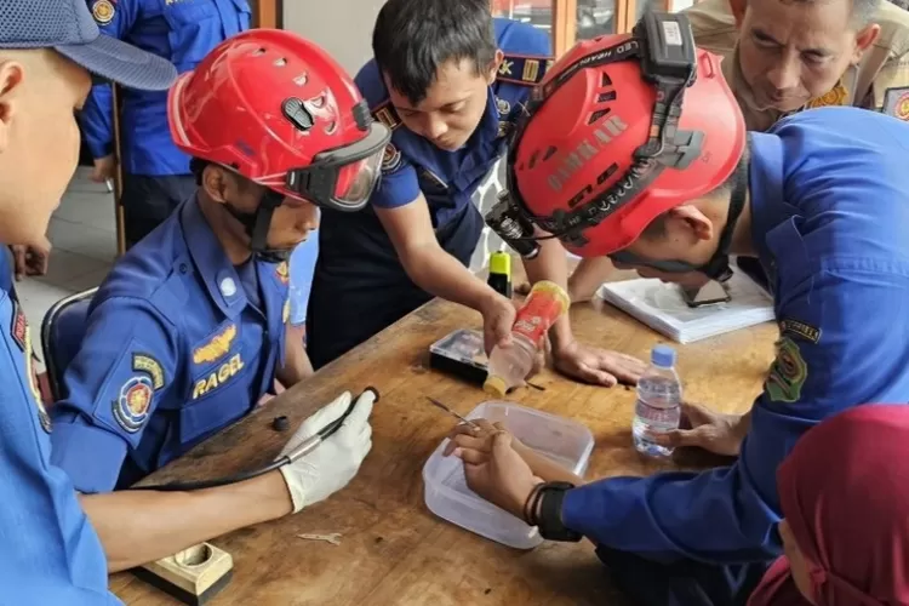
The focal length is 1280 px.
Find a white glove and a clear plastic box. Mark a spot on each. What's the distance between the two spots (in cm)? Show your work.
White glove: pixel (329, 452), depth: about 145.9 cm
Clear plastic box: pixel (479, 509), depth: about 143.9 cm
Gap across the image: about 18.1 cm
Depth gap = 145.9 - 143.9 = 2.0 cm
Straight-line distance = sqrt(gap across the image^2 + depth gap^2) = sqrt(18.1^2 + 2.0^2) = 18.2 cm
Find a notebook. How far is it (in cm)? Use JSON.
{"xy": [685, 316], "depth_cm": 192.4}
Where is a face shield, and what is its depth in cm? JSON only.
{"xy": [343, 173], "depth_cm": 157.7}
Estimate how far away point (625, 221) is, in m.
1.33
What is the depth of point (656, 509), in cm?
136.6
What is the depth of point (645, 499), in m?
1.37
